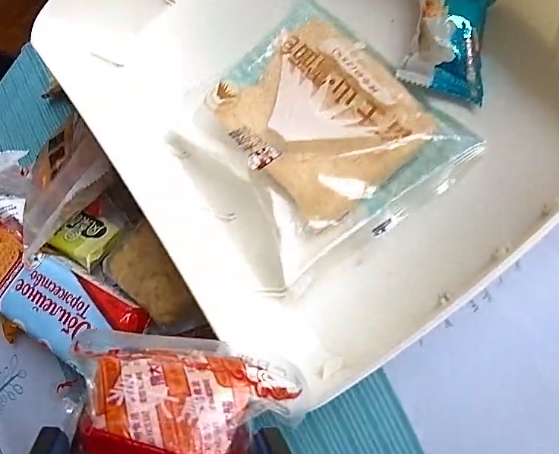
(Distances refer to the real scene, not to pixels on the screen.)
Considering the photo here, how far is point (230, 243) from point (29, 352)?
238 millimetres

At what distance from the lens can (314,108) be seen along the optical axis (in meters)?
0.257

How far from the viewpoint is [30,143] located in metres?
0.402

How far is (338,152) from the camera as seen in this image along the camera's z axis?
0.236 meters

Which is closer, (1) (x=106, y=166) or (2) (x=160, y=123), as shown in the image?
(1) (x=106, y=166)

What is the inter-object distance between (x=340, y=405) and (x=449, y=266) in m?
0.099

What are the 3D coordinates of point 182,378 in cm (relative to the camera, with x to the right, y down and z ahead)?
(-2.3, 3.7, 10.8)

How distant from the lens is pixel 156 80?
34.0 centimetres

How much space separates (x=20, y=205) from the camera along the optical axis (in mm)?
336

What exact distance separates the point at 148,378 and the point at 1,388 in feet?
1.244

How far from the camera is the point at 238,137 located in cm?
25.5

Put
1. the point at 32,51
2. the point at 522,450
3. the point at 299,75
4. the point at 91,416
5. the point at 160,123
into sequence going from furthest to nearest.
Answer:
the point at 32,51
the point at 160,123
the point at 299,75
the point at 522,450
the point at 91,416

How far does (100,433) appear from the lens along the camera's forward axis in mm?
92

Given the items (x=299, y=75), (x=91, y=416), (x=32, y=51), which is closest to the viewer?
(x=91, y=416)

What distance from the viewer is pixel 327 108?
0.254 m

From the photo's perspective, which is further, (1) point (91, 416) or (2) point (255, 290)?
(2) point (255, 290)

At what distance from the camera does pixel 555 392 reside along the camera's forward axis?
20.8cm

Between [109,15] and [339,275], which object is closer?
[339,275]

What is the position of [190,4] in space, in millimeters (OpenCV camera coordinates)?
(-60, -180, 339)

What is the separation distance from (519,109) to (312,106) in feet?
0.399

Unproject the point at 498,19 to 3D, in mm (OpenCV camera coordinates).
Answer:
(140, -130, 244)

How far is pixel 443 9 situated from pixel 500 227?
0.123m

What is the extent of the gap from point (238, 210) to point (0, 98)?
1.123ft
